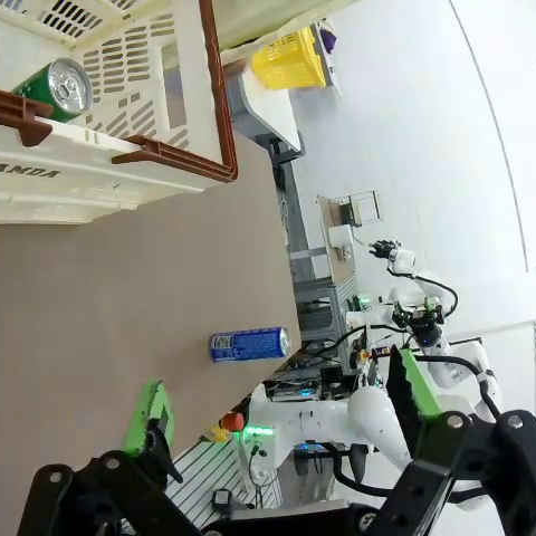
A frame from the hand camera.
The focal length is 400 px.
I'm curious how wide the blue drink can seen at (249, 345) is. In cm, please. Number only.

5

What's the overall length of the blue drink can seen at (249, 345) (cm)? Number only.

14

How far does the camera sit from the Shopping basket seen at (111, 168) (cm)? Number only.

26

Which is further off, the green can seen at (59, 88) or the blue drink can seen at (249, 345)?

blue drink can

